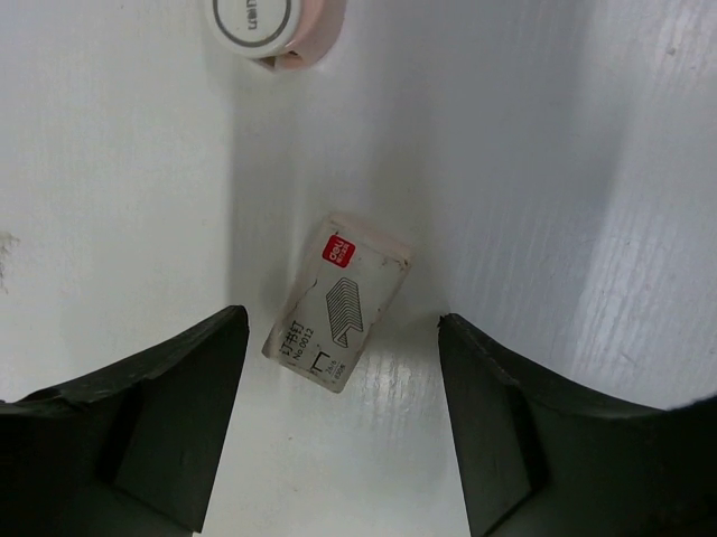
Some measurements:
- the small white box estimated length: 54 mm
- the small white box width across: 29 mm
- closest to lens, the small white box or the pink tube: the pink tube
